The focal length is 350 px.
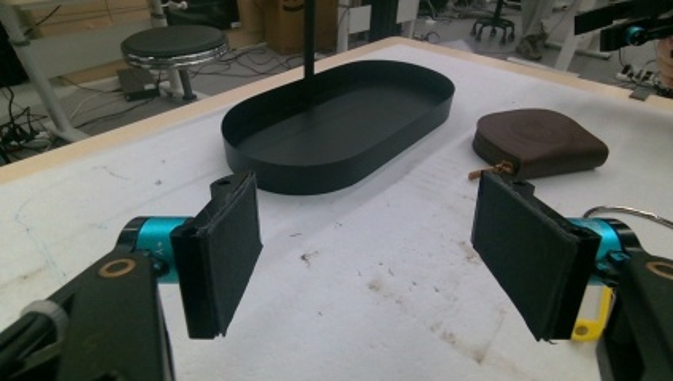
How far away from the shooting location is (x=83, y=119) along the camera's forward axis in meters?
1.677

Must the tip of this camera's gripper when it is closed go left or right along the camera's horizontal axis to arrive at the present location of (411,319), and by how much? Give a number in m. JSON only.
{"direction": "right", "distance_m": 0.035}

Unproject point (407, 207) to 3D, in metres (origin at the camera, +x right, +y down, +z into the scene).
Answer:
(0.057, 0.014, 0.280)

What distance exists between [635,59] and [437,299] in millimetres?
2975

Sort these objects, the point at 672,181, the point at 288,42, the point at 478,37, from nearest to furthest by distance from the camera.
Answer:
the point at 672,181 → the point at 288,42 → the point at 478,37

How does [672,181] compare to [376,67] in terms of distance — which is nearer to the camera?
[672,181]

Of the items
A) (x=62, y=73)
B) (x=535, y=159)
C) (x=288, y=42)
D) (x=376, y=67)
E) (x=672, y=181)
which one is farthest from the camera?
(x=288, y=42)

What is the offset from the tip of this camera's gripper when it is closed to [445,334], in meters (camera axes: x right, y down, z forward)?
(0.052, 0.074, 0.082)

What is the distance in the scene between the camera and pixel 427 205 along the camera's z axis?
0.282m

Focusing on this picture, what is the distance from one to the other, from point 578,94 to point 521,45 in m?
2.571

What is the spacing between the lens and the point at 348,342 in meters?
0.190

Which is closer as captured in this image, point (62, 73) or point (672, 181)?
point (672, 181)

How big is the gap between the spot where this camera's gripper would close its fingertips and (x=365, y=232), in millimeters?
146

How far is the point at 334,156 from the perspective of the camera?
0.336 m

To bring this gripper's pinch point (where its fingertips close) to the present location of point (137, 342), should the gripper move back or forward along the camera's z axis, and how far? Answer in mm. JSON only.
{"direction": "back", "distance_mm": 63}

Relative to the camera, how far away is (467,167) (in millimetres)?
328

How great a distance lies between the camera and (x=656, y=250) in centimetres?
25.2

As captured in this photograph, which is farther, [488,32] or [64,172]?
[488,32]

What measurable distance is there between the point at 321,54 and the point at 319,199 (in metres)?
2.383

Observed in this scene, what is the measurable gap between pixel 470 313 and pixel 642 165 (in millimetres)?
278

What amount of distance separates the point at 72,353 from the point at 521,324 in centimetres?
21.9

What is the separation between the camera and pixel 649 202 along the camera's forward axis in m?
0.295

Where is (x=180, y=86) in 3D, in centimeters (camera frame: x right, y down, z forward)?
(-86.5, -57.5, 189.6)

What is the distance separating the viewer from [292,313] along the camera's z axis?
0.664ft

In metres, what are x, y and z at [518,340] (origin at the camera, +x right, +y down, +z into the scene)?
(0.103, 0.085, 0.193)

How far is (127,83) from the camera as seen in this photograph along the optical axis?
1.922 meters

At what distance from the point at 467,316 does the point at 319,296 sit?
8.9 centimetres
